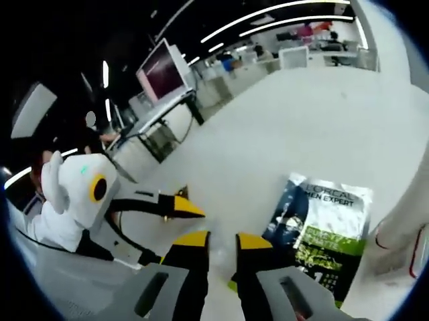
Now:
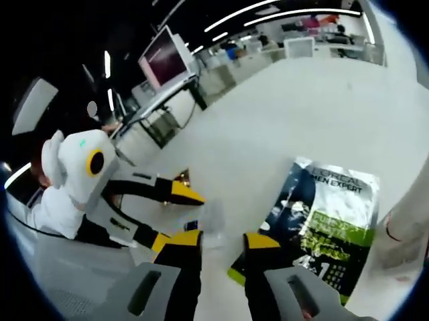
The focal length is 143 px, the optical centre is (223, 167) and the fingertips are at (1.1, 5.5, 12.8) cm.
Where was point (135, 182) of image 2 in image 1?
[137, 200]
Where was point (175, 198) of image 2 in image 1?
[177, 215]
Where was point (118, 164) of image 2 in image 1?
[119, 184]
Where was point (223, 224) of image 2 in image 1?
[223, 240]
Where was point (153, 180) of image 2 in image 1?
[156, 197]
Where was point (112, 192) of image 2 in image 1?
[113, 209]
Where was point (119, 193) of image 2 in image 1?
[120, 210]
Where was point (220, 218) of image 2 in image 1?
[220, 235]
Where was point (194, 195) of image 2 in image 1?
[195, 210]
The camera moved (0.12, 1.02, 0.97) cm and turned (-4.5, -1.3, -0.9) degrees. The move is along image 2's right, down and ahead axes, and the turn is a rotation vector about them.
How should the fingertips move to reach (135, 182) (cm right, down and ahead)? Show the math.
Same point in image 1: (137, 200)
Lens distortion: too large to triangulate
Depth by eye ≈ 15.4 cm
Right of the camera ≈ -11.1 cm
Down from the camera ≈ 1.9 cm
From the fingertips = (right, down, depth) − fingertips = (-11.1, 1.9, 15.4) − (1.1, 5.5, 12.8) = (-12.2, -3.6, 2.6) cm
Would the fingertips close on that exact spot? no
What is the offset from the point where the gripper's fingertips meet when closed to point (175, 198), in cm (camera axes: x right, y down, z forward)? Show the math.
Same point in image 1: (177, 215)
Lens distortion: small
Without the rotation = (177, 215) rotated by (4.5, 1.3, 0.9) degrees = (181, 202)
Parallax in x = 181 − 175 = 6 px, too small to triangulate
Depth by eye ≈ 17.7 cm
Right of the camera ≈ -6.2 cm
Down from the camera ≈ 4.2 cm
From the fingertips = (right, down, depth) − fingertips = (-6.2, 4.2, 17.7) − (1.1, 5.5, 12.8) = (-7.3, -1.3, 4.9) cm
Would the fingertips close on that exact spot? no
